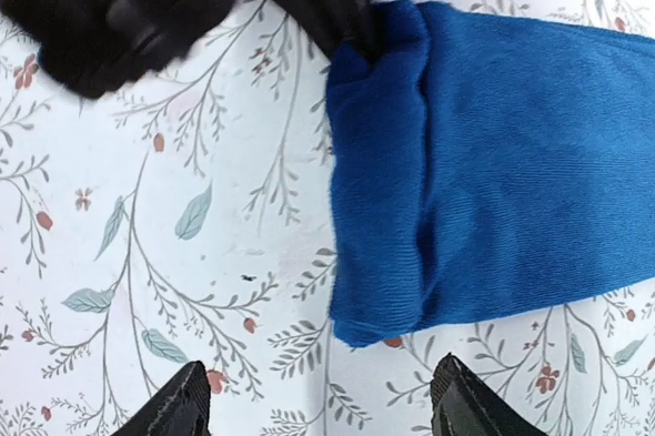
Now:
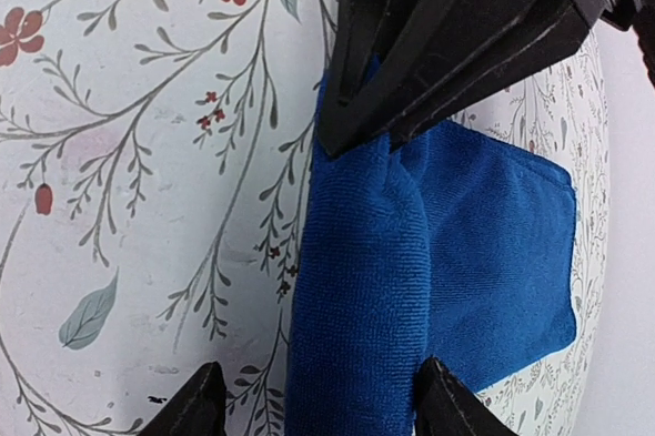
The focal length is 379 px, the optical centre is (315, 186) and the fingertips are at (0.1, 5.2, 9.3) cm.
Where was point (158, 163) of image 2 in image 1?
[229, 103]
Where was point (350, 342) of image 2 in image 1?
[357, 197]
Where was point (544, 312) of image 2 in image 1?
out of view
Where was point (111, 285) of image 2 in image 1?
[208, 190]
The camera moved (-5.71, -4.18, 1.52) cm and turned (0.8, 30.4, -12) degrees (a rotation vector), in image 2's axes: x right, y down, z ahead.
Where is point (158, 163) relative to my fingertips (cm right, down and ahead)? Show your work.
Same point in image 1: (229, 103)
Lens distortion: small
With the camera's turn undone = (229, 103) rotated by (-0.8, -30.4, 12) degrees = (-8, 37)
Parallax in x = -8 - 158 = -166 px
Pixels from centre = -8 - 315 = -323 px
Depth = (focal length · move right - pixels from centre · move ahead) / parallax = (379 · (-5.71) - (-323) · 1.52) / (-166) = (-2164.09 - (-490.96)) / (-166) = -1673.13 / (-166) = 10.1 cm
Right of the camera ≈ -4.5 cm
Down from the camera ≈ -0.6 cm
Offset = (right, down, depth) - fingertips = (-4.5, -0.6, 10.1) - (0.1, 5.2, 9.3) = (-4.6, -5.8, 0.8) cm
Would closing now pinch that exact spot? no
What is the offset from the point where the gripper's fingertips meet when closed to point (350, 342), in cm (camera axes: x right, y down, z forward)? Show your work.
Same point in image 1: (357, 197)
Lens distortion: small
With the camera's turn undone = (357, 197) rotated by (-0.8, -30.4, 12) degrees = (143, 190)
Parallax in x = 143 - 350 = -207 px
Pixels from centre = 143 - 315 = -172 px
Depth = (focal length · move right - pixels from centre · move ahead) / parallax = (379 · (-5.71) - (-172) · 1.52) / (-207) = (-2164.09 - (-261.44)) / (-207) = -1902.65 / (-207) = 9.2 cm
Right of the camera ≈ 0.9 cm
Down from the camera ≈ 4.0 cm
Offset = (right, down, depth) - fingertips = (0.9, 4.0, 9.2) - (0.1, 5.2, 9.3) = (0.8, -1.2, -0.1) cm
Would closing now pinch that exact spot? maybe
